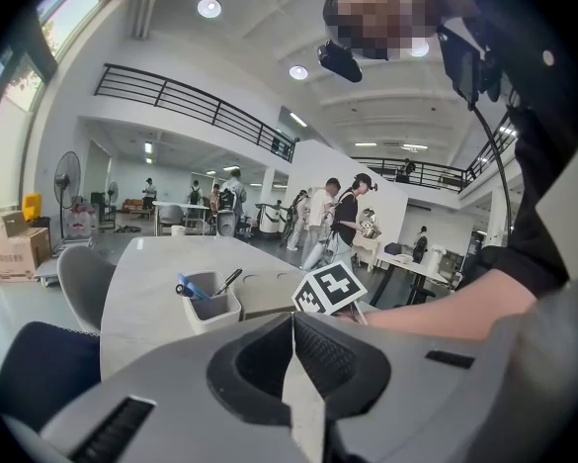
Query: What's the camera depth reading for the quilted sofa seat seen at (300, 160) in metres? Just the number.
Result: Not found.
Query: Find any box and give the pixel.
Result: (268, 295)
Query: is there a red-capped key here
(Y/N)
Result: N.
